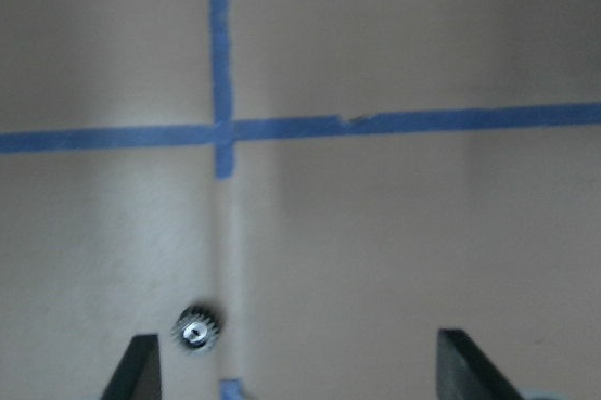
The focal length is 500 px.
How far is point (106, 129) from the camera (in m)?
0.241
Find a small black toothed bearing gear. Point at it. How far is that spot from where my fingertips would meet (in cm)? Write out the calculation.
Where the fingertips would meet: at (295, 347), depth: about 16.0 cm
Small black toothed bearing gear: at (196, 328), depth: about 25.2 cm
Forward = object depth - fingertip depth = 25.2 - 16.0 = 9.2 cm
Right of the fingertips: about -4.2 cm
Down from the fingertips: about 2.4 cm
Straight-line distance = sqrt(forward^2 + right^2 + down^2) = sqrt(9.2^2 + (-4.2)^2 + 2.4^2) = 10.4 cm
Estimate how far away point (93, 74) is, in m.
0.238
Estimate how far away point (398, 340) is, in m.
0.250
